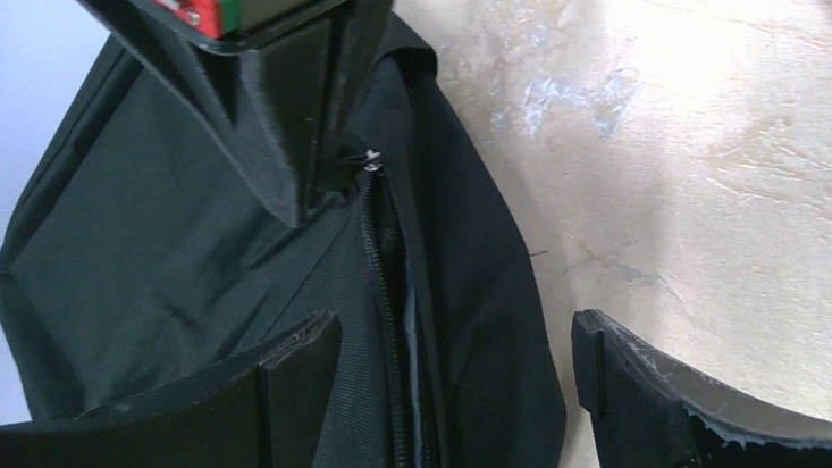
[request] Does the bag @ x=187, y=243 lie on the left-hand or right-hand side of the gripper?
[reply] left
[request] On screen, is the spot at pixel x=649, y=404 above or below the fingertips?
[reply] below
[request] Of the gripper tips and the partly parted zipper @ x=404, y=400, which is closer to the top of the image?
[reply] the gripper tips
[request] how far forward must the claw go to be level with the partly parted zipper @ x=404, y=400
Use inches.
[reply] 0.3 inches
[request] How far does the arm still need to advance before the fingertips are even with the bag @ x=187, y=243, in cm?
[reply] 12.5 centimetres
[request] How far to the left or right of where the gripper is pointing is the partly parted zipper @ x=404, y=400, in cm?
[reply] left by 2.7 centimetres
